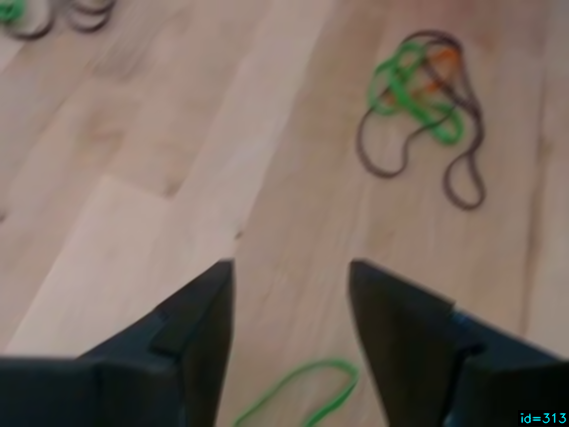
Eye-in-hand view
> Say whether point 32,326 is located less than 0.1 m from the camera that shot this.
no
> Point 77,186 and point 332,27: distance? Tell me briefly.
Around 0.228 m, point to point.
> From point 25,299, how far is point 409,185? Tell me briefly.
Around 0.250 m.
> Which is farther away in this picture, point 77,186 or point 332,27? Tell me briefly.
That's point 332,27.
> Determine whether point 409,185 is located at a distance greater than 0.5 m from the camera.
no
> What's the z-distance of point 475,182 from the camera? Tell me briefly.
Around 0.287 m.
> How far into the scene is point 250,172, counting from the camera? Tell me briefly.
Looks like 0.253 m.
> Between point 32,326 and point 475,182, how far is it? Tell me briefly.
Just about 0.300 m.
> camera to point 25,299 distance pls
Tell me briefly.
Maybe 0.199 m.
